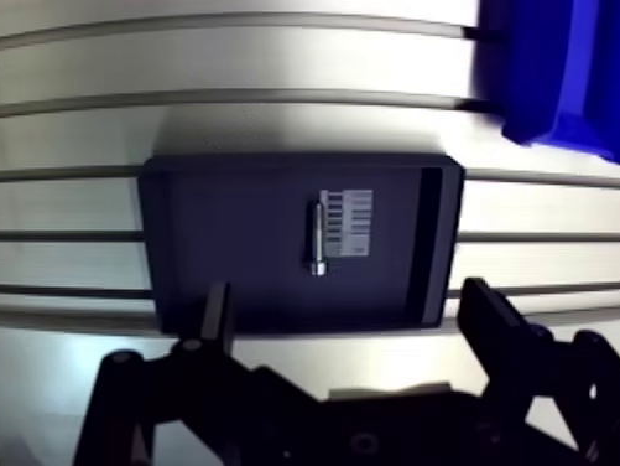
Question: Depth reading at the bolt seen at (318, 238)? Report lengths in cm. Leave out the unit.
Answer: 32.4

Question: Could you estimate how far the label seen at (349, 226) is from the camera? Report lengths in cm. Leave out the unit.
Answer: 33.2

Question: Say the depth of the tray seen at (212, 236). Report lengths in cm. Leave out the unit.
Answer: 32.8

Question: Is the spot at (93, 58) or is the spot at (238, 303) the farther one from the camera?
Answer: spot at (238, 303)

